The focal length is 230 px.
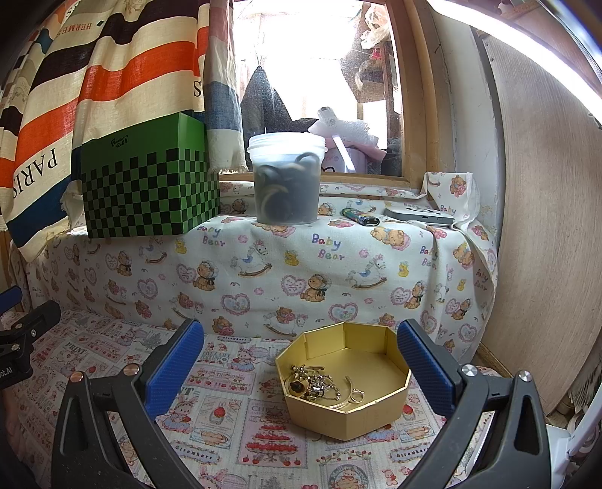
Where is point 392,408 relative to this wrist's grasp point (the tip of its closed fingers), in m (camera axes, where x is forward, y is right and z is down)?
(0.006, 0.067, 0.080)

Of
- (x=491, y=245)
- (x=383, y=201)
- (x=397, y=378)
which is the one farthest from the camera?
(x=383, y=201)

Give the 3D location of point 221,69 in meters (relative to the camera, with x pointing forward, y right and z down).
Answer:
(0.212, -0.102, -0.235)

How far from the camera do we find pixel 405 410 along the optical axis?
6.46 inches

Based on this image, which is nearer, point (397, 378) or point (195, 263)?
point (397, 378)

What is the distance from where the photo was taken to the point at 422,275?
261mm

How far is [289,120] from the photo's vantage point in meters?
0.67

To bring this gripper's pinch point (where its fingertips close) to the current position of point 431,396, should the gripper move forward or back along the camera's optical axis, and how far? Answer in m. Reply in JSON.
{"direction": "back", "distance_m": 0.063}

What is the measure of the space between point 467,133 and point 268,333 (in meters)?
0.44

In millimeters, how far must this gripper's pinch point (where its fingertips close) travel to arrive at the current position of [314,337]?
122

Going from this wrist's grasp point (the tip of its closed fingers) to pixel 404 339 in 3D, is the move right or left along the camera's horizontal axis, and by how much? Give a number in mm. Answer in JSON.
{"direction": "right", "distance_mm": 47}

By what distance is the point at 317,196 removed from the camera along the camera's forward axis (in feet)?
0.89

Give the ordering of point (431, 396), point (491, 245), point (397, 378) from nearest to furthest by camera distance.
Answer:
point (431, 396) < point (397, 378) < point (491, 245)

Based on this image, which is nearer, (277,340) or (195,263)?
(195,263)

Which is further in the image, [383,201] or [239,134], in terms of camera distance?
[383,201]

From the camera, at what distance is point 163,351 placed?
3.00 inches

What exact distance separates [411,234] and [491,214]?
0.16 metres

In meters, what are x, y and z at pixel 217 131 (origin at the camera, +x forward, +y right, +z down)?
(0.243, -0.104, -0.151)

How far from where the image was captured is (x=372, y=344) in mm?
235

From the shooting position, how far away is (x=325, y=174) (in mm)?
386

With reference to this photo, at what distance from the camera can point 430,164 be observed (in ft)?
1.15

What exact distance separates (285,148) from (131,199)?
18.5 centimetres

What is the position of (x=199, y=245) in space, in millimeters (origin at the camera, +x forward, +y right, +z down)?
(248, -118, -9)

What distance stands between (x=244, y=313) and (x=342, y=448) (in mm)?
192

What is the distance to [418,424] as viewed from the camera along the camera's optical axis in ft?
0.48

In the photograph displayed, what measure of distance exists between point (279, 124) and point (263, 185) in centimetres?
51.1

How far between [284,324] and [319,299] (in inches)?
2.13
